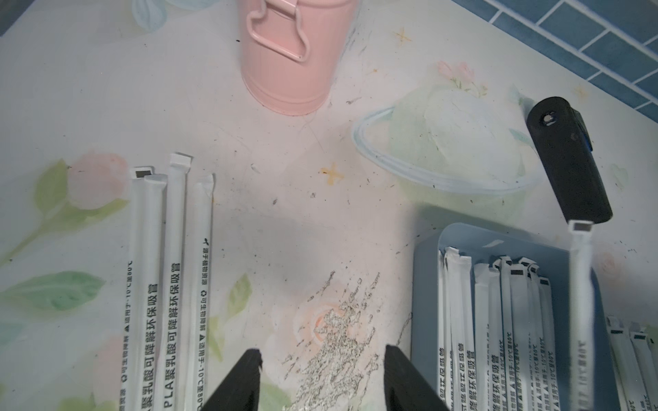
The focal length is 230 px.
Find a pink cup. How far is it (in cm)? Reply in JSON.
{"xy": [293, 33], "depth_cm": 15.4}
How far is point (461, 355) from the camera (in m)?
0.205
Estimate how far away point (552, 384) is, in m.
0.228
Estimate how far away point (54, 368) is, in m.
0.148
